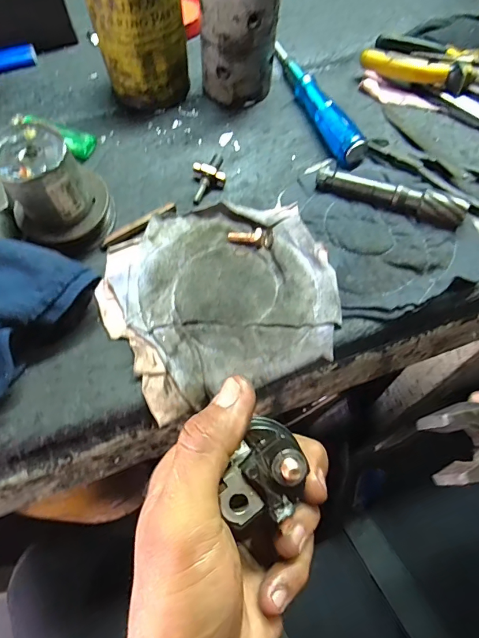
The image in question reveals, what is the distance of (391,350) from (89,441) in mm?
233

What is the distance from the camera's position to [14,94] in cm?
40.4

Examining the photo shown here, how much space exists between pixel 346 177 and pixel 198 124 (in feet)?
0.499

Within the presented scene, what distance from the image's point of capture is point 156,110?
0.395 metres

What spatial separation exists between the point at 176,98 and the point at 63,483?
1.153 feet

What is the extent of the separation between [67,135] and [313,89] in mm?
228

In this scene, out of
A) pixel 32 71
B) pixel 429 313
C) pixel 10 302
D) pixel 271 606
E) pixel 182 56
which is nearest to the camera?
pixel 271 606

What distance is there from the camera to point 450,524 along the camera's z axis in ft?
1.534

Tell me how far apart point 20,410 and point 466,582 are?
18.88 inches

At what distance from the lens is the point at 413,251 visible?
31.0 cm

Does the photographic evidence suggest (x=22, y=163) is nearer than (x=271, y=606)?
No

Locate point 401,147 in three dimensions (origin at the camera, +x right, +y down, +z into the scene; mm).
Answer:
(140, -148, 356)

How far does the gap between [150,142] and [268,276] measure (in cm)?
17.9

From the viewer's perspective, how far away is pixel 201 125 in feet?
1.272

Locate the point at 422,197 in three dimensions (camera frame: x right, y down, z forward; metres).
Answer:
(0.139, -0.092, 0.315)

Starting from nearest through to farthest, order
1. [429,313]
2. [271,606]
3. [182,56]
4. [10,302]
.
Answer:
[271,606]
[10,302]
[429,313]
[182,56]

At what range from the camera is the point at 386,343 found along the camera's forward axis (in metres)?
0.313

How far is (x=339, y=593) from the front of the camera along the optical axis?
403 mm

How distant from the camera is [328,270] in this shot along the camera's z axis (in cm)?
30.4

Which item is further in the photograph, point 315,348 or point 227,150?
point 227,150

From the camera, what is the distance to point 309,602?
0.398 metres

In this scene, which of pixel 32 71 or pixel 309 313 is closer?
pixel 309 313

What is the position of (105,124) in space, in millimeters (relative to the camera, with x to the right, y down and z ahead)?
(-125, -182, 388)
